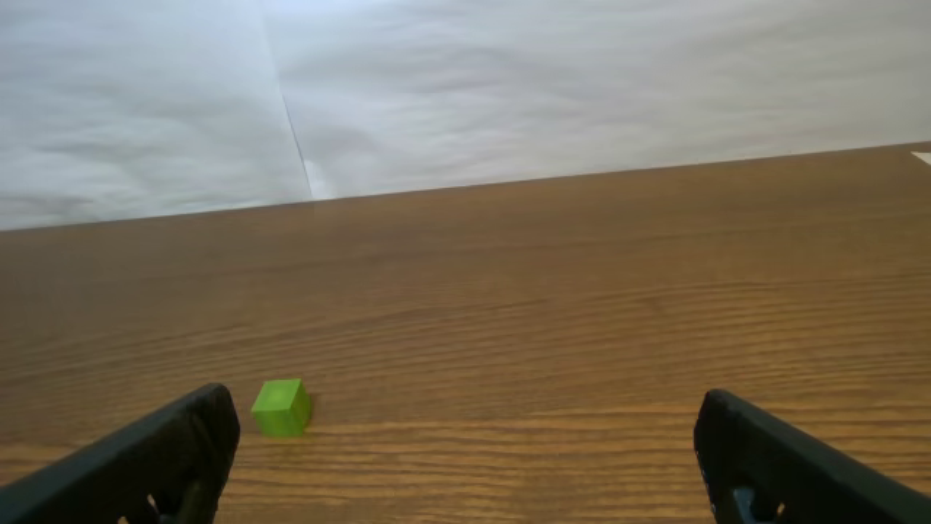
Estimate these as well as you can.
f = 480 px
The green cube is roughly 3.9cm across.
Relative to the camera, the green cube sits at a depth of 31.5cm.
